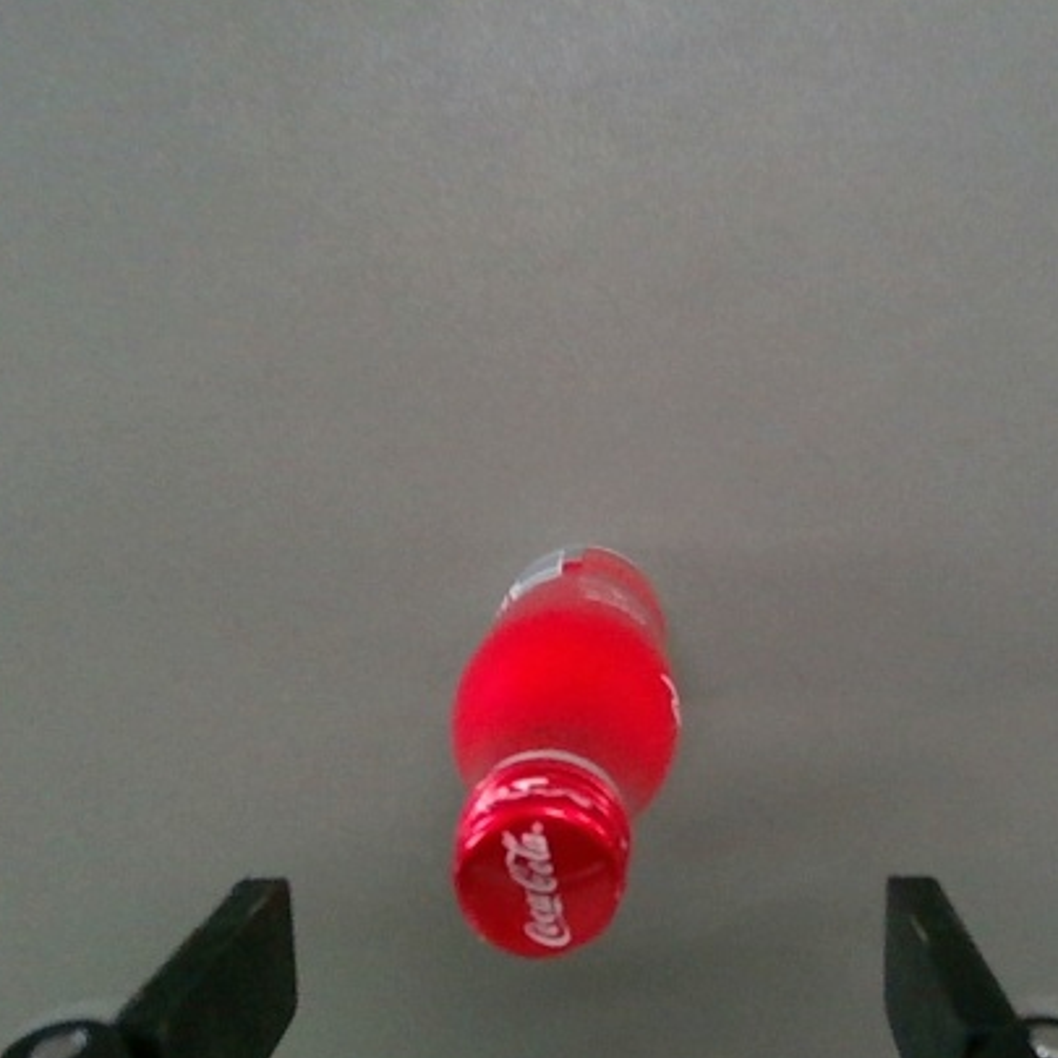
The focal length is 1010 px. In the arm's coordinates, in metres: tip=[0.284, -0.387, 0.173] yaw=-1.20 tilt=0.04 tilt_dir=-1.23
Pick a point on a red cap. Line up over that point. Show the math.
Red cap: at (544, 824)
Where the gripper would land: (578, 895)
Gap right in the picture ≈ -0.004 m
Gap up in the picture ≈ 0.015 m
Picture right, in the arm's axes = (cos(yaw), sin(yaw)) = (cos(-1.20), sin(-1.20)) = (0.362, -0.932)
Picture up, in the arm's axes = (-sin(yaw), cos(yaw)) = (0.932, 0.362)
Move = gap right × picture right + gap up × picture up = -0.004 × (0.362, -0.932) + 0.015 × (0.932, 0.362) = (0.013, 0.009) m
Target = tip + move = (0.284, -0.387) + (0.013, 0.009) = (0.297, -0.378) m
Distance to move = √(0.013² + 0.009²) = 0.016 m
Lined up already (within 0.02 m)? 0.016 < 0.02, so yes
